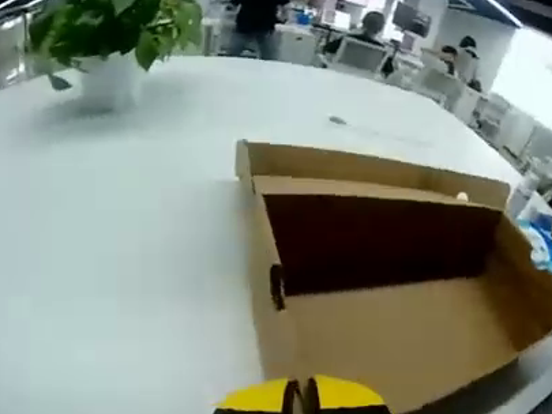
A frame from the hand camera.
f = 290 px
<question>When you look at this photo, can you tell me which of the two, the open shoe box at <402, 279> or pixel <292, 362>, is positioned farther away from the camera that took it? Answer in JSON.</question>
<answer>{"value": "open shoe box at <402, 279>"}</answer>
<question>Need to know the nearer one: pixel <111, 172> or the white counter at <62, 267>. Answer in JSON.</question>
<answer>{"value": "white counter at <62, 267>"}</answer>
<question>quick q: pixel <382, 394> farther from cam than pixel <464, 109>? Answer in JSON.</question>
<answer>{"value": false}</answer>
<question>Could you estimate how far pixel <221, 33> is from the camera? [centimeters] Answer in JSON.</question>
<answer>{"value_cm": 264.4}</answer>
